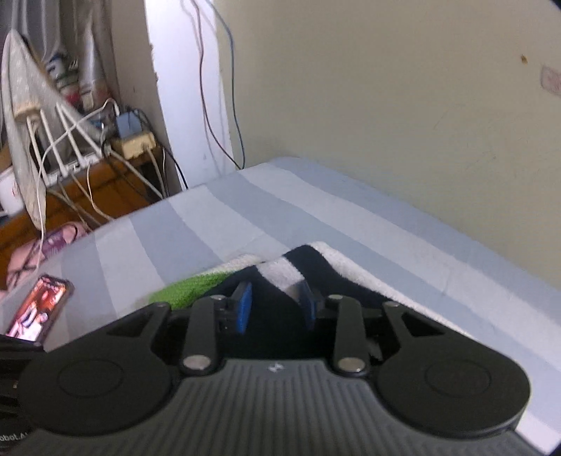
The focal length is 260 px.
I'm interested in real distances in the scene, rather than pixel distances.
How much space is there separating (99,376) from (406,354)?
0.078 meters

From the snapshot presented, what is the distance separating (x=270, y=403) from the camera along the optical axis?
4.6 centimetres

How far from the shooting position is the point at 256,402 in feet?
0.152

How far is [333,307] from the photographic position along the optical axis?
10.0 centimetres

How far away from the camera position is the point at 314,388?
0.051m

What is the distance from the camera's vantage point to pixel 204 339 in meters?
0.070

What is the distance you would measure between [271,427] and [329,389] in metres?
0.016

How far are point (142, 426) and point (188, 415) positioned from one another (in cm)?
1.0

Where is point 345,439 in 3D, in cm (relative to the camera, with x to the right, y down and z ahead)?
(1.1, 3.5, 3.7)

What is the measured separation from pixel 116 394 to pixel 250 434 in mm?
31

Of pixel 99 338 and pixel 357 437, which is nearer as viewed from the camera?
pixel 357 437

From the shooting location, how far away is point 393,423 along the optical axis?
39 mm

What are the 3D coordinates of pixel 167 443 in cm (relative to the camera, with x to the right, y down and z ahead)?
(-2.1, 3.5, 3.3)

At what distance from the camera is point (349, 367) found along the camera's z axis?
59 mm

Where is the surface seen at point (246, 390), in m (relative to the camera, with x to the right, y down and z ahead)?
(-0.008, 0.031, 0.050)

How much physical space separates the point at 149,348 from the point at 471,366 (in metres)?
0.086

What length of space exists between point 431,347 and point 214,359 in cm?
5.9

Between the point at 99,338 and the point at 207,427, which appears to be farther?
the point at 99,338

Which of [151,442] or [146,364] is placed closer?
[151,442]

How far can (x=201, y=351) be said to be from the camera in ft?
0.210

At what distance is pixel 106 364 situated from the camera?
0.049 meters
